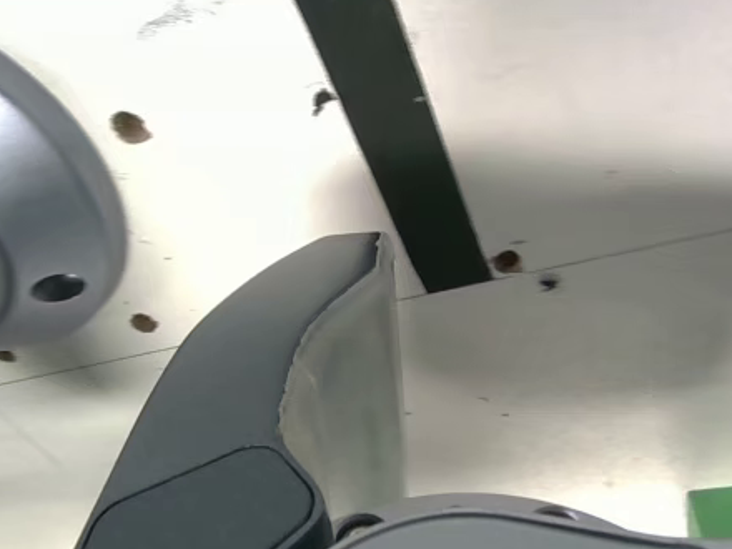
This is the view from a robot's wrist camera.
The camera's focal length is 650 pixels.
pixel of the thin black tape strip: (375, 82)
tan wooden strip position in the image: not in frame
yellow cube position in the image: no yellow cube visible
